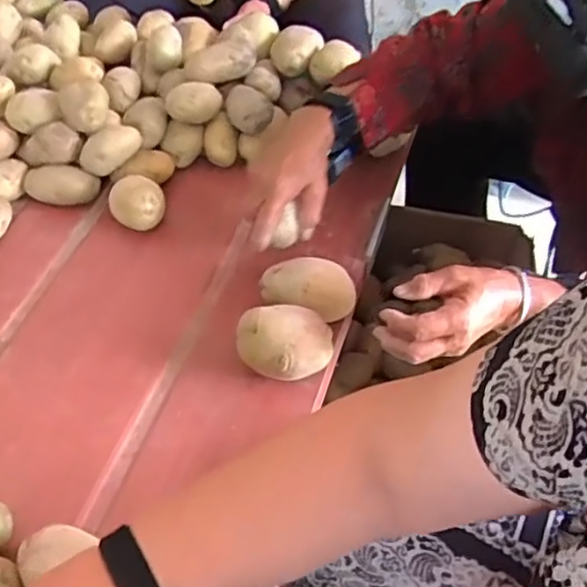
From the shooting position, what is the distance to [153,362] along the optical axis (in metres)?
0.68

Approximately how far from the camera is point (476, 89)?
732 mm

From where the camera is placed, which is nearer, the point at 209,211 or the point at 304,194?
the point at 304,194

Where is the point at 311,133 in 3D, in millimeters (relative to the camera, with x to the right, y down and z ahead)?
(20, -170, 724)

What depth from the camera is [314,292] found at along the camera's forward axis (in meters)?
0.67

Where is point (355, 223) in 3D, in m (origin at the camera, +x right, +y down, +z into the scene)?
(0.075, -0.083, 0.806)

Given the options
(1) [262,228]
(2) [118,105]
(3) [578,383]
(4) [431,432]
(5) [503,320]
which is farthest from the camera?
(2) [118,105]

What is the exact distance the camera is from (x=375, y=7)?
1462 millimetres

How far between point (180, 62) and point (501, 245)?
529 millimetres

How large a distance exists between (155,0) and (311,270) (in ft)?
2.34

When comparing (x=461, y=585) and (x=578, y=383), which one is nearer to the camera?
(x=578, y=383)

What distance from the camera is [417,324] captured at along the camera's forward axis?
559 millimetres

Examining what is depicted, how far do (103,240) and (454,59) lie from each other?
44.1cm

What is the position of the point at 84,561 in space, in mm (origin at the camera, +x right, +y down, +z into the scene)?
(-119, 153, 367)

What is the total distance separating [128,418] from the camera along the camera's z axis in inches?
25.09

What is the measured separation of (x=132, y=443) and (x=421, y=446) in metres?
0.34

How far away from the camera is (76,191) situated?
0.82 meters

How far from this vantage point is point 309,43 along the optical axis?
0.89 metres

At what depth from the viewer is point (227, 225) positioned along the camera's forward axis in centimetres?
76.7

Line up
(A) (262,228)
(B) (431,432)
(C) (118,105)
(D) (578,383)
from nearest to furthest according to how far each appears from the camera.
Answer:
1. (D) (578,383)
2. (B) (431,432)
3. (A) (262,228)
4. (C) (118,105)

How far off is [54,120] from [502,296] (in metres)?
0.56

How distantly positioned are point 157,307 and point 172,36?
0.39 metres

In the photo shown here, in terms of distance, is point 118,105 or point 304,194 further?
point 118,105
